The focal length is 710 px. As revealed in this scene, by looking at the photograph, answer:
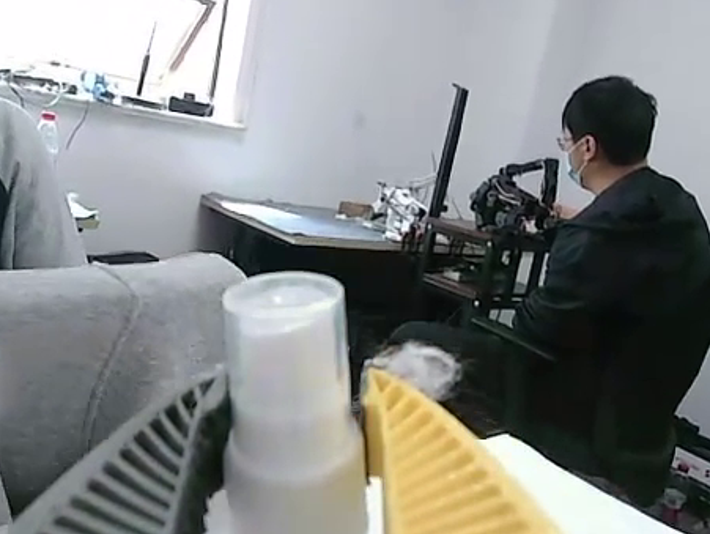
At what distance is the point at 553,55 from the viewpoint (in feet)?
9.600

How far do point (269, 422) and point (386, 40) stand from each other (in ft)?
9.862

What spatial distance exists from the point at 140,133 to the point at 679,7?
6.491ft

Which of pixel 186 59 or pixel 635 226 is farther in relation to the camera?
pixel 186 59

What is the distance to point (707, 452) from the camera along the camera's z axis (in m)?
1.972

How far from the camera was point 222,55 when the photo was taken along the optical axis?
261.3 cm

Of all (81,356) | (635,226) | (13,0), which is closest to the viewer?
(81,356)

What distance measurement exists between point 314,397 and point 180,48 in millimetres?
2666

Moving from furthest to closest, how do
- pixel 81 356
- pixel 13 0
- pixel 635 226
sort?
pixel 13 0 → pixel 635 226 → pixel 81 356

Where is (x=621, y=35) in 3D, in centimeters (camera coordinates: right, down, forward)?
(100.6, -87.8, 273.7)

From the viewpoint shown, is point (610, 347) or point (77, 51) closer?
point (610, 347)

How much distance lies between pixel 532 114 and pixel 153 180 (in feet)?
5.141

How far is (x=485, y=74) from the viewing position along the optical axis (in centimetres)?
313.0

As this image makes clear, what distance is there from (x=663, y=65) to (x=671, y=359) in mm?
1611

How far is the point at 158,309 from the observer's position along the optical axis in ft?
1.608

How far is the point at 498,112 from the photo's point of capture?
10.124 ft

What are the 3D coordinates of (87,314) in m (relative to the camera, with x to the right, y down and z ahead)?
(-0.176, 0.031, 0.460)

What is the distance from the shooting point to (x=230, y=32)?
2.605 meters

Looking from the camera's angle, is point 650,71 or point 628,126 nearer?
point 628,126

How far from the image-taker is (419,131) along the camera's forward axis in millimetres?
3132

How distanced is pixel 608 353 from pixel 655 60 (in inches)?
64.88

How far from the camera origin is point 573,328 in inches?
55.62

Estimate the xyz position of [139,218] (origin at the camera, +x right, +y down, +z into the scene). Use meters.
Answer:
(-0.787, -0.178, 2.548)
